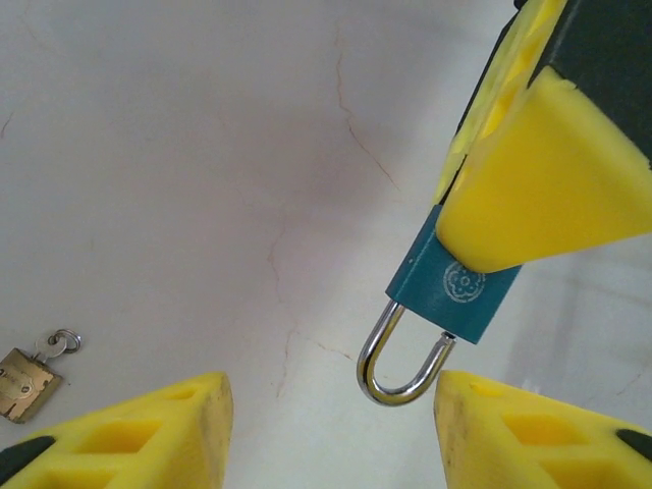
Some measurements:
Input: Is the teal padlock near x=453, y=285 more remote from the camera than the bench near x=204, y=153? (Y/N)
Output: N
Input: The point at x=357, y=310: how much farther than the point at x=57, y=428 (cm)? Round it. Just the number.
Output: 17
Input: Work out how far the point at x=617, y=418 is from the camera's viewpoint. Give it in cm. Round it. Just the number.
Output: 22
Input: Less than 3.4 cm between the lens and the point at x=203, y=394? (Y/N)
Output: N
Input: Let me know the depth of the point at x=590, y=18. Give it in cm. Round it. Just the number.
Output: 6
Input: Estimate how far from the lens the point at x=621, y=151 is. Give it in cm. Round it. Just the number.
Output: 6
